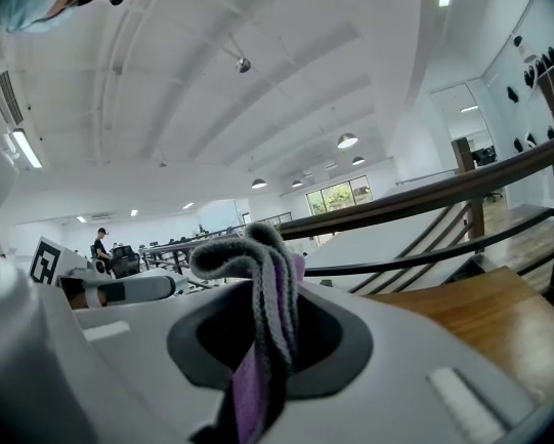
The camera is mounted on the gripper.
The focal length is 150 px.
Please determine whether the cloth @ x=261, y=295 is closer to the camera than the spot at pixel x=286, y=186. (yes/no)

Yes.

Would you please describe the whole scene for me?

A grey and purple cloth is held up close to the camera, in front of a pale surface. Behind it is a bright, open indoor space with white walls, a high white ceiling and hanging lamps. A dark railing curves across the right side, and a person in dark clothing stands in the distance on the left.

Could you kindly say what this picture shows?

It shows a wide-angle, close-up view of a grey and purple cloth at a gripper, with a large white room and a dark railing behind it.

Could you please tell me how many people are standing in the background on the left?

There is one person standing in the background on the left.

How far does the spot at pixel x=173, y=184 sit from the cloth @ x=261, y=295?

20.9 feet.

